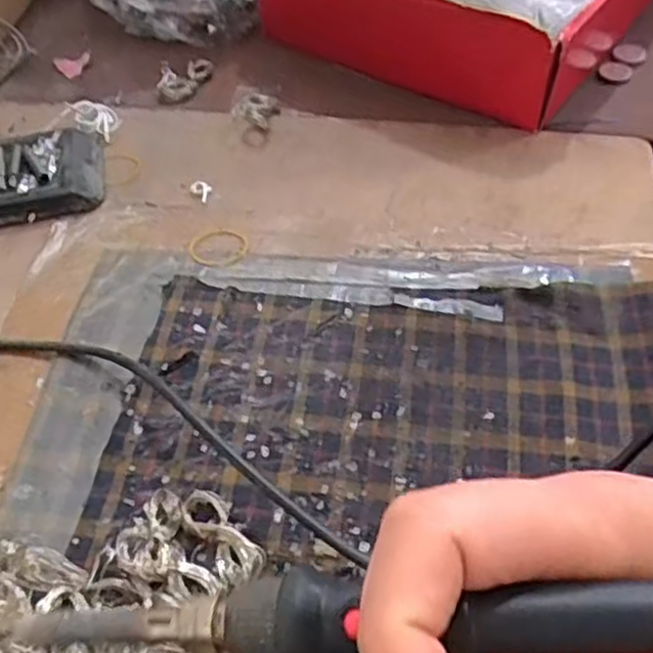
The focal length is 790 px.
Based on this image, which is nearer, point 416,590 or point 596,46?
point 416,590

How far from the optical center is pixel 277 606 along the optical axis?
0.542ft

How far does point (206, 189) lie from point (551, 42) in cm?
20.1

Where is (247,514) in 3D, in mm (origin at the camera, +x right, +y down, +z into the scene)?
(-32, 77, 320)

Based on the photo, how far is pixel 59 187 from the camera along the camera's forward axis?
1.420 feet

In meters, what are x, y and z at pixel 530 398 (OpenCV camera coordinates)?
(0.090, 0.032, 0.351)

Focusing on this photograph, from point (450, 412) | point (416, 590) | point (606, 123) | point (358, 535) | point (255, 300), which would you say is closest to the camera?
point (416, 590)

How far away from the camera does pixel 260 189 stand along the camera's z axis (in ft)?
1.46

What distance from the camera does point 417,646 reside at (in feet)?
0.46

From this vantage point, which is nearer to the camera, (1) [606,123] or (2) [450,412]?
(2) [450,412]

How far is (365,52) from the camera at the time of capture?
496 millimetres

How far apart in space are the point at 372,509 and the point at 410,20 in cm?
28.5

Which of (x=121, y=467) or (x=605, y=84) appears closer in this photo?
(x=121, y=467)

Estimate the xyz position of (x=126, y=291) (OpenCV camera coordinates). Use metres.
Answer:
(-0.103, -0.018, 0.401)

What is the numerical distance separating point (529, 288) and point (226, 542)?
0.19m

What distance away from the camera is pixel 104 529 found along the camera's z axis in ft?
1.04

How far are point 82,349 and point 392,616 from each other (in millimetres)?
263

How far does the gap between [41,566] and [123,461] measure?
0.194 feet

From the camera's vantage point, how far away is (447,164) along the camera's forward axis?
455 mm

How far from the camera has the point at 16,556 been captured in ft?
0.96

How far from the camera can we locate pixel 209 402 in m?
0.35

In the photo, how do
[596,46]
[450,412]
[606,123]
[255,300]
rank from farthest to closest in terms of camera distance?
[596,46]
[606,123]
[255,300]
[450,412]

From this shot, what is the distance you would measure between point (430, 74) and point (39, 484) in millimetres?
324
